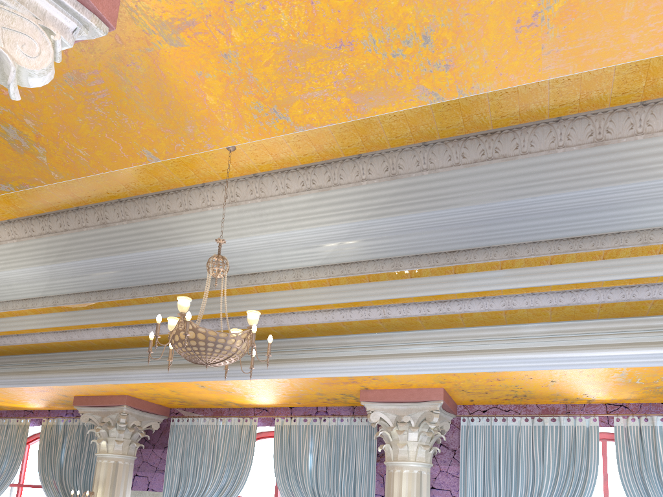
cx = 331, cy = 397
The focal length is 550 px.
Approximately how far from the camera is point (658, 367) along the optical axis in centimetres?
527

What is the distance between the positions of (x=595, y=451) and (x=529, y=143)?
3863 millimetres

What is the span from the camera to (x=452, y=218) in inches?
202

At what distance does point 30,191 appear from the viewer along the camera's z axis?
238 inches

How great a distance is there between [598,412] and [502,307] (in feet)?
7.97

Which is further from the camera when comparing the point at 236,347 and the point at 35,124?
the point at 236,347

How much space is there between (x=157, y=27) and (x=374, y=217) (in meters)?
3.61

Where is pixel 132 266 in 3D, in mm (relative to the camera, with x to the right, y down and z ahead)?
(-2374, -1557, 6611)

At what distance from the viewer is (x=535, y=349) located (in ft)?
18.4

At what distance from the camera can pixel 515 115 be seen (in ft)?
14.7

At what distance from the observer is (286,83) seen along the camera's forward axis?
2011mm

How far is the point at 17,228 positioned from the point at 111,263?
50.0 inches

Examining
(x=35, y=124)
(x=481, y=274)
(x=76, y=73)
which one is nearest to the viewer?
(x=76, y=73)

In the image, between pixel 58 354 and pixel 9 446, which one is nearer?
pixel 58 354

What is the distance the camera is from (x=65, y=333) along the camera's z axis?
7540 mm

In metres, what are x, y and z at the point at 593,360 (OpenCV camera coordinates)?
(2.55, -0.36, 5.39)

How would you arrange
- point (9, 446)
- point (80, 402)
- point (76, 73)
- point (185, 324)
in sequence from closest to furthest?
point (76, 73) < point (185, 324) < point (80, 402) < point (9, 446)

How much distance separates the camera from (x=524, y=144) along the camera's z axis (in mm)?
4604

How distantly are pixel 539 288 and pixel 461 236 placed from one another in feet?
2.92

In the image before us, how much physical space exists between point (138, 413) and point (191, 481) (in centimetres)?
137

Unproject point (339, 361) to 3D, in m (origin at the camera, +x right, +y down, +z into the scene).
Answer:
(0.09, -0.41, 6.33)

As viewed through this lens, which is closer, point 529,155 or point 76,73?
point 76,73

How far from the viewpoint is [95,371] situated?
765 cm
